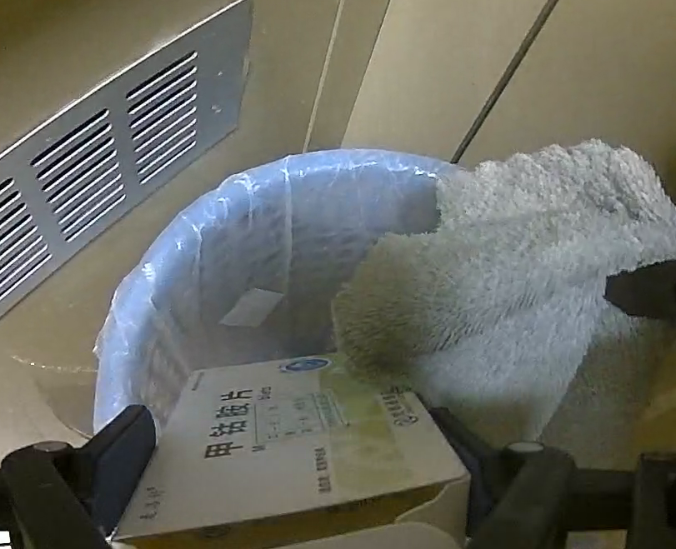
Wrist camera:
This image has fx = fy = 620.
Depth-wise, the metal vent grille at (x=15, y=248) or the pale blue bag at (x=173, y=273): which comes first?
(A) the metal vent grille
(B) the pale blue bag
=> (A)
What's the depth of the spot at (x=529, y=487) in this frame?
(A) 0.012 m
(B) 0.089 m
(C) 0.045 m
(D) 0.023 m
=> (B)
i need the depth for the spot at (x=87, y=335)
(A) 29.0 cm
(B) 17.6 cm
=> (A)
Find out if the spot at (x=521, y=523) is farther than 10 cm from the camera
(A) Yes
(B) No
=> (B)
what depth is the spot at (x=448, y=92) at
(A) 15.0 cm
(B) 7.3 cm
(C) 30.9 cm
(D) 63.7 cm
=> (C)
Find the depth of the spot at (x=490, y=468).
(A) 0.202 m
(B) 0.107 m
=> (B)
